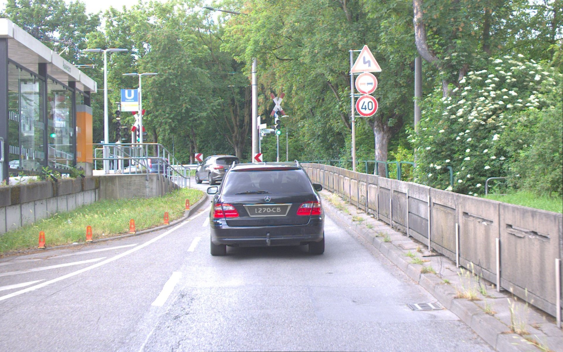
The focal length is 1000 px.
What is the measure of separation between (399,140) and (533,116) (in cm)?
2552

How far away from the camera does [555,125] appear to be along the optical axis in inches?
846

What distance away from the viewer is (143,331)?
904cm

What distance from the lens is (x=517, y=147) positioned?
85.1 ft

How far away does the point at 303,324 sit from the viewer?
31.2ft

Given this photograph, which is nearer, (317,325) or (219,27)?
(317,325)

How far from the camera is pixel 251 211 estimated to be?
14.5 meters

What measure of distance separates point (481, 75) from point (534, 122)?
4525 millimetres

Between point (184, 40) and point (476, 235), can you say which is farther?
point (184, 40)

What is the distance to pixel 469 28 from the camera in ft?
89.0

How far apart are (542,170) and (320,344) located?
14.8 metres

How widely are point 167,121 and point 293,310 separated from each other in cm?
5820

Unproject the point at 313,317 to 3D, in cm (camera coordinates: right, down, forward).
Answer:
(32, 140, 980)

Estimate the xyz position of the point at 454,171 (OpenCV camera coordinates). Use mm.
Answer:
(4902, -36, 28121)

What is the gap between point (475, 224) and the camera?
11.7m

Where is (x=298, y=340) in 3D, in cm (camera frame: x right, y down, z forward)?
(16, 143, 861)

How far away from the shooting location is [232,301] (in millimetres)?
10926

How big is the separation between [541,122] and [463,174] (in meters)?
3.76

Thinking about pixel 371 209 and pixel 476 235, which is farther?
pixel 371 209

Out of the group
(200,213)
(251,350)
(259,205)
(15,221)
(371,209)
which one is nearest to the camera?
(251,350)

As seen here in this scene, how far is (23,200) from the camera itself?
18757 mm

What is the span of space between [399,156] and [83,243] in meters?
28.8

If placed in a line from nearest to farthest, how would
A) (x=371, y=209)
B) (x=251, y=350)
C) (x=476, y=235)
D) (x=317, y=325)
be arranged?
1. (x=251, y=350)
2. (x=317, y=325)
3. (x=476, y=235)
4. (x=371, y=209)
